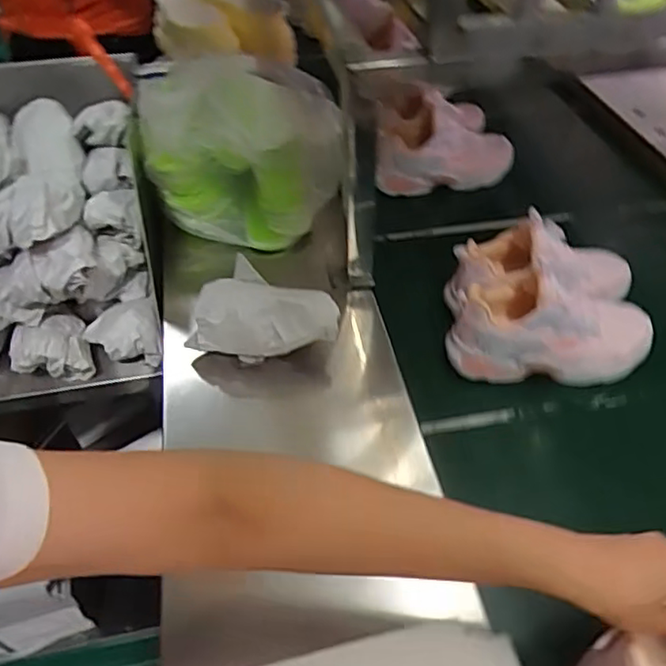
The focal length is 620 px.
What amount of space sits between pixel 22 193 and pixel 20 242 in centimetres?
6.3

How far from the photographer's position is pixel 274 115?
0.760m

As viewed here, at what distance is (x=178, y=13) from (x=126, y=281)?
0.625 metres

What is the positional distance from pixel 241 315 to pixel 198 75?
1.140ft

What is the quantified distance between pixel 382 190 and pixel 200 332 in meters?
0.436

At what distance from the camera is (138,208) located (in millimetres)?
692

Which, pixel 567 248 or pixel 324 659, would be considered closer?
pixel 324 659

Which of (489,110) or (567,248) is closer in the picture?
(567,248)

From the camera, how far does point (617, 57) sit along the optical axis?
651mm

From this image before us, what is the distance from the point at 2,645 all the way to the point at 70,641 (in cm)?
11.9

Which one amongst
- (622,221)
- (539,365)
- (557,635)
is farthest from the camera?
(622,221)

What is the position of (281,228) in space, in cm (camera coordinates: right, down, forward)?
(-6.5, -13.3, 78.9)

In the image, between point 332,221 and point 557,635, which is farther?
point 332,221

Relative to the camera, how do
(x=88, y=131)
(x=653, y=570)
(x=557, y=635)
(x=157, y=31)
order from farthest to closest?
(x=157, y=31), (x=88, y=131), (x=557, y=635), (x=653, y=570)

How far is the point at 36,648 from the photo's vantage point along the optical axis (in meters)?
1.117

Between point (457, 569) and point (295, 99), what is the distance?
2.031 ft

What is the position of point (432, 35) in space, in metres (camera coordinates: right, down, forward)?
(0.094, -0.282, 0.592)

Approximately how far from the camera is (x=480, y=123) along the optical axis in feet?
3.496

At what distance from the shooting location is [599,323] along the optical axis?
65.3 centimetres

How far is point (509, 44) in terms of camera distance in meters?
0.582

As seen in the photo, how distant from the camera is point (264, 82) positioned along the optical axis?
2.518ft

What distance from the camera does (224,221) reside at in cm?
77.9

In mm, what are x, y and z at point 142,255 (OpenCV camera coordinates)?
(-217, -89, 712)
